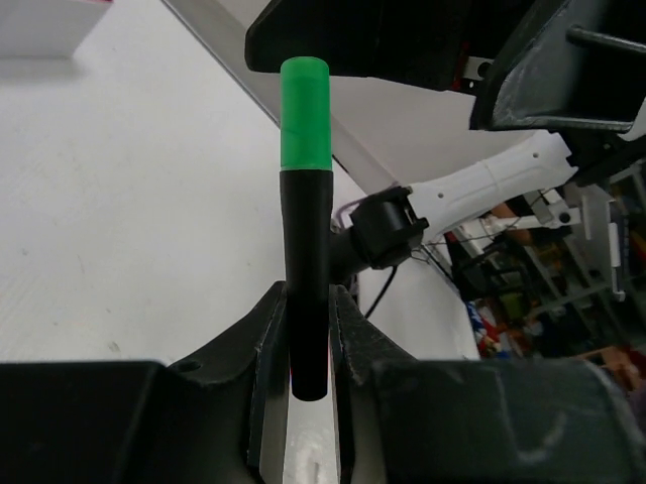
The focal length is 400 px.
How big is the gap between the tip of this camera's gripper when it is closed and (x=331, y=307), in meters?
0.036

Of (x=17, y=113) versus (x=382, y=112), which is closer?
(x=17, y=113)

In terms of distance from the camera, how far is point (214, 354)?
80 millimetres

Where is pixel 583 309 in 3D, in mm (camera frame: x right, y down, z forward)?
(2841, 675, 4305)

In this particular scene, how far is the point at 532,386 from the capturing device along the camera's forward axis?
0.033 metres

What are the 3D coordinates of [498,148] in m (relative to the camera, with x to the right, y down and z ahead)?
(0.346, -0.199, 0.789)

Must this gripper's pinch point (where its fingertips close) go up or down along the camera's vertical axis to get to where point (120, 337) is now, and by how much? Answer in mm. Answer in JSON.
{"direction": "down", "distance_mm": 47}

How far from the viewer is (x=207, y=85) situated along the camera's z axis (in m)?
0.539

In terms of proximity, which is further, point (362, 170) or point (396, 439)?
point (362, 170)

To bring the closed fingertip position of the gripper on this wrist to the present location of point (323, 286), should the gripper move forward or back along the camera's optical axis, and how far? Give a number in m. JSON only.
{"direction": "back", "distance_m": 0.030}

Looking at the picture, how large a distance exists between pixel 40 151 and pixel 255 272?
220mm

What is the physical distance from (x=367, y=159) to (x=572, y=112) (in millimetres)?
690

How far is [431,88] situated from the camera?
17.7 cm

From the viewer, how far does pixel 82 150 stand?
32.5 cm

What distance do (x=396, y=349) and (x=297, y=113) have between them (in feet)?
0.230

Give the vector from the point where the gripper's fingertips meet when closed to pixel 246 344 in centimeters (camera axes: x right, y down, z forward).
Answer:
(-1.2, 0.5, -6.3)

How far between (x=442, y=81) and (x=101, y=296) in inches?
10.29

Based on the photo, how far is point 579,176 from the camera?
1.482 ft

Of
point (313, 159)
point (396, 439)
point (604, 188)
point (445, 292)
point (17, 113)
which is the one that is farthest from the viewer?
point (445, 292)

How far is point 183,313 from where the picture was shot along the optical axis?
1.088 feet

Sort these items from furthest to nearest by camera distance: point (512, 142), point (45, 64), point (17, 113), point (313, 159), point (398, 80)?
point (512, 142) → point (45, 64) → point (17, 113) → point (398, 80) → point (313, 159)

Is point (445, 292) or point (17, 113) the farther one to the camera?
point (445, 292)

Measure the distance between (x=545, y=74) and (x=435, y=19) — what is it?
8.5 cm

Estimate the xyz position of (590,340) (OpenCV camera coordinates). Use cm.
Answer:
(289.4, 101.1, 426.6)

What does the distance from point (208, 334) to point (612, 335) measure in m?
5.076

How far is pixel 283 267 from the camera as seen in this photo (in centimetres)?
47.9

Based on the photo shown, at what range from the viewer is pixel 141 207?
348 millimetres
